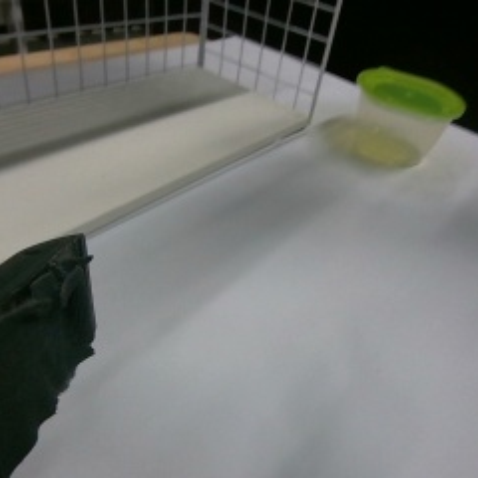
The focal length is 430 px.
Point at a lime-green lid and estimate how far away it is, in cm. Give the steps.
Location: (407, 92)
Opposite edges: (357, 79), (464, 109)
Size in the image = sqrt((464 - 357)^2 + (109 - 79)^2) = 111 px
True size ≈ 10.2 cm
Distance from the camera = focal length * true size / size in the image = 430 * 10.2 / 111 = 39.5 cm
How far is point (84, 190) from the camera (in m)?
0.283
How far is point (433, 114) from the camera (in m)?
0.379
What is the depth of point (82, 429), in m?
0.180
